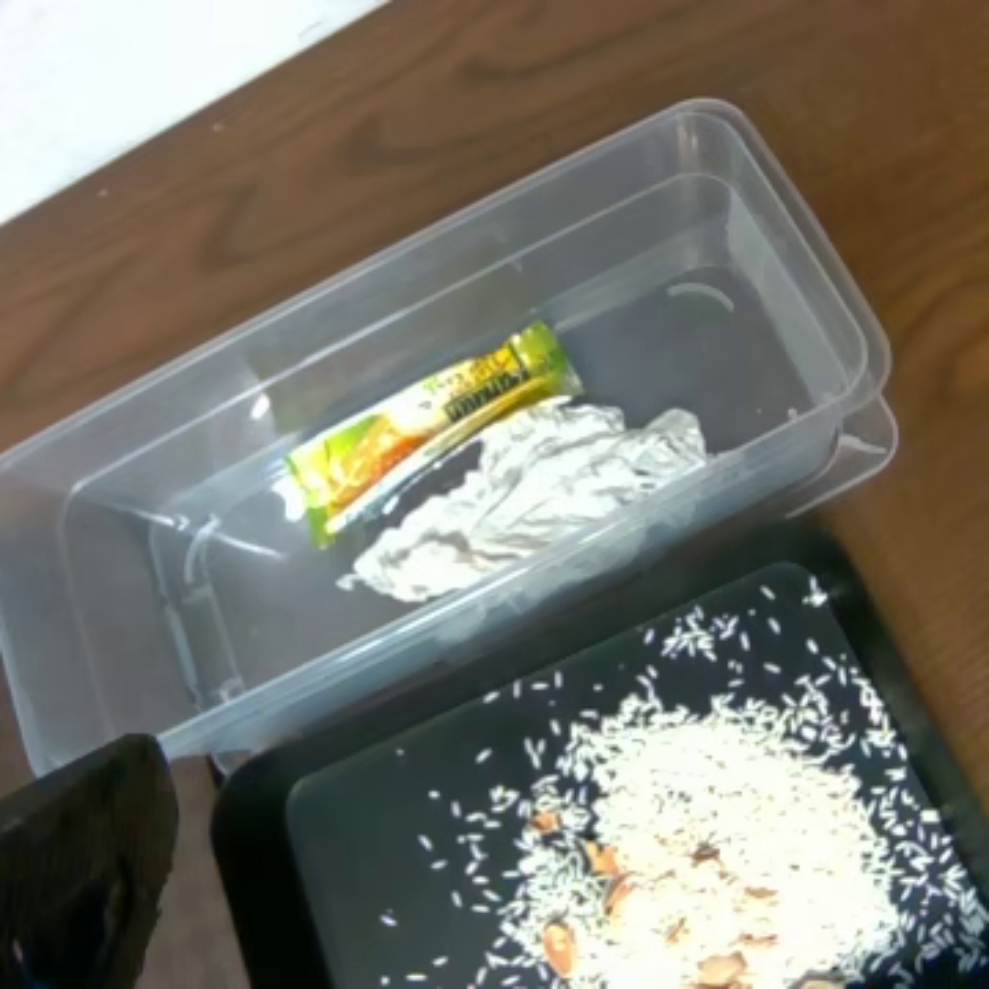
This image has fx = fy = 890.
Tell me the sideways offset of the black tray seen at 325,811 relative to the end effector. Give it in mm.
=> Should be 119 mm to the left.
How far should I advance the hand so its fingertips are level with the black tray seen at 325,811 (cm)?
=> 21.3 cm forward.
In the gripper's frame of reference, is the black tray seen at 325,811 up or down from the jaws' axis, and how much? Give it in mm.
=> Shift 209 mm down.
